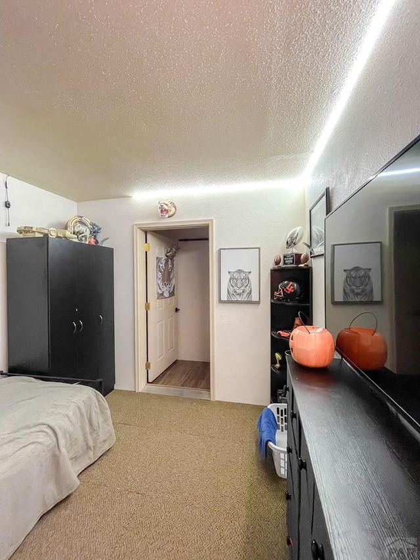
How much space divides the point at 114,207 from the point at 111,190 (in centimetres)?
32

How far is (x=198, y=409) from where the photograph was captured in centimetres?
266

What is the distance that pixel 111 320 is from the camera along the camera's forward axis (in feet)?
10.1

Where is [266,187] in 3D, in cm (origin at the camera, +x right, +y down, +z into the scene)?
(63, -103, 271)

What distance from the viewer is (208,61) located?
1151 millimetres

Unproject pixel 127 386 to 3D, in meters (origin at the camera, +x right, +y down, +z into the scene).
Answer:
(-1.06, 1.37, 3.13)

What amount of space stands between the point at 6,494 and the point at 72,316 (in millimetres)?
1500

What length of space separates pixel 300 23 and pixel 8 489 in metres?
2.55

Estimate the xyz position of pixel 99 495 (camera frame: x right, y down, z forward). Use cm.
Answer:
(-73, 143, 161)

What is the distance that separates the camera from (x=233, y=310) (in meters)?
2.82

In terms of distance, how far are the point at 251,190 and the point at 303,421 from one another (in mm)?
2473

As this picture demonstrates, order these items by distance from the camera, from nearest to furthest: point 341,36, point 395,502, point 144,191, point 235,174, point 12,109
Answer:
point 395,502 < point 341,36 < point 12,109 < point 235,174 < point 144,191

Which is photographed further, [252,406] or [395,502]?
[252,406]

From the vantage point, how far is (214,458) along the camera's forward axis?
1.95 meters

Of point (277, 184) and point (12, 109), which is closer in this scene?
point (12, 109)

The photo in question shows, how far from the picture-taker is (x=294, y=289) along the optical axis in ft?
7.22

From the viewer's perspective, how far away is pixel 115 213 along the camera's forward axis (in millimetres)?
3125

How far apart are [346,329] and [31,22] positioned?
1.83m

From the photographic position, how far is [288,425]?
1.27 meters

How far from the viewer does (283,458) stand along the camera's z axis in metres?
1.71

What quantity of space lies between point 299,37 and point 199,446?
2726mm

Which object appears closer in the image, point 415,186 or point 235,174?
point 415,186

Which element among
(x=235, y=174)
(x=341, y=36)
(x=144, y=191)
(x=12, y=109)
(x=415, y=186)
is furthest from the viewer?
(x=144, y=191)
